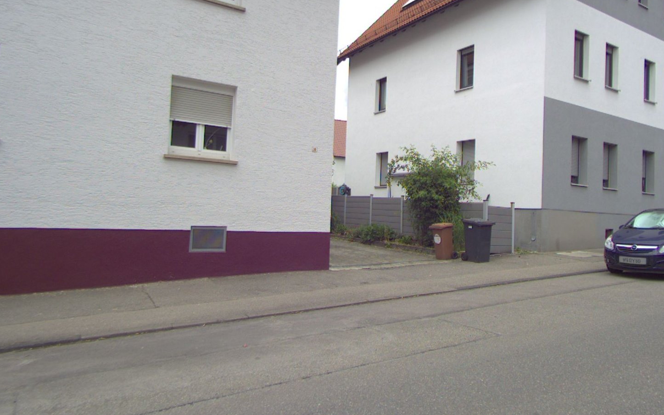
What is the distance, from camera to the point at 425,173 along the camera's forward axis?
1334cm

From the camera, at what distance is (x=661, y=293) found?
754cm

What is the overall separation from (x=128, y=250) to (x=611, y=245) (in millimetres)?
9725

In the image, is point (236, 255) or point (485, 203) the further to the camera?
point (485, 203)

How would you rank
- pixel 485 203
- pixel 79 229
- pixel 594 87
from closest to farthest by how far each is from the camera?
pixel 79 229, pixel 485 203, pixel 594 87

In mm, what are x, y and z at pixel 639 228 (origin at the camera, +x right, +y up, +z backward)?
(6638, -431, -9870)

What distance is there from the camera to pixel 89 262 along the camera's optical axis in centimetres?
740

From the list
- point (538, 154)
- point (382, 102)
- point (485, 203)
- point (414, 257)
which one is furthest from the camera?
point (382, 102)

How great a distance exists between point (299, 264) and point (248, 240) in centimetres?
124

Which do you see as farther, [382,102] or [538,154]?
[382,102]

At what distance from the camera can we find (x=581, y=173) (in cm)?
1467

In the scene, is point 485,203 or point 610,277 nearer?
point 610,277

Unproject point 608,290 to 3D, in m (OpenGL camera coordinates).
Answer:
(4.78, -1.36, -7.94)

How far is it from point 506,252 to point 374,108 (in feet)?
32.6

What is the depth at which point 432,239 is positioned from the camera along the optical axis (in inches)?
473

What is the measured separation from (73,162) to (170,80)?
7.01ft

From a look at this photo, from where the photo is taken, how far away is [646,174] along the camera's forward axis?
17.0 metres

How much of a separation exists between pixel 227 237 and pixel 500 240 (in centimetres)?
792

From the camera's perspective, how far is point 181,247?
26.8 ft

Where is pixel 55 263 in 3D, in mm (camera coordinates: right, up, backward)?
(-4376, -848, -7130)

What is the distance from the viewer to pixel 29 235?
6.90 m

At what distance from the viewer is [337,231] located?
17.5 m

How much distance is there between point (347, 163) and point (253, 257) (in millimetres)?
13758
